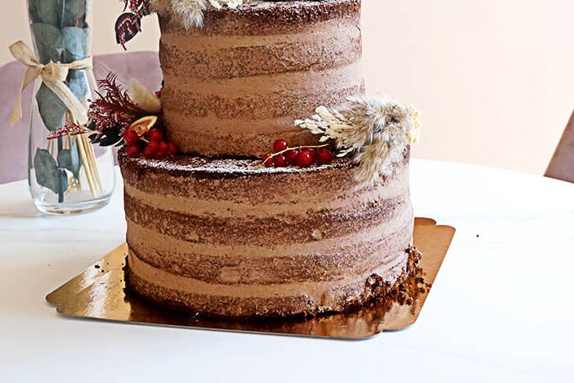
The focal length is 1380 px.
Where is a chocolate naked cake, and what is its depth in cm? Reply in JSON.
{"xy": [263, 183], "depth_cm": 103.4}
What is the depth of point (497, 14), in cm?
190.5
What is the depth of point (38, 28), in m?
1.302
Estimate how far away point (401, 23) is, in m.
1.948
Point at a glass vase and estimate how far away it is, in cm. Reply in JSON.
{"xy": [52, 120], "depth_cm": 131.0}
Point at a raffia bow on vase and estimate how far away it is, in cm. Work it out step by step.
Location: (50, 80)
Endpoints: (10, 51), (87, 112)
Apparent size = √((87 − 10)² + (112 − 51)²) = 98 px
True size ≈ 9.3 cm
Distance from the camera = focal length × true size ÷ apparent size = 1380 × 9.3 ÷ 98 = 131.0 cm
